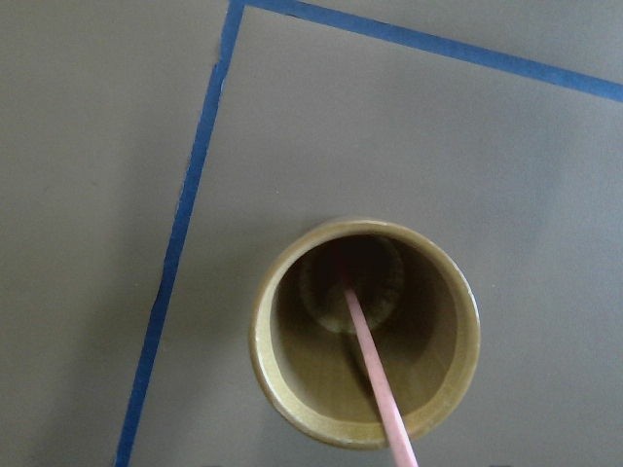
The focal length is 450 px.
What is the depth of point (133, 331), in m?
0.300
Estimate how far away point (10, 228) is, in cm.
29.9
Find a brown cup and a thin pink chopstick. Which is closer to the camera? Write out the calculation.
Brown cup: at (310, 383), depth ≈ 19.9 cm
Thin pink chopstick: at (390, 415), depth ≈ 15.8 cm
Comparison: 15.8 < 19.9
Closer to the camera: thin pink chopstick
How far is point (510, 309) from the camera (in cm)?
28.8
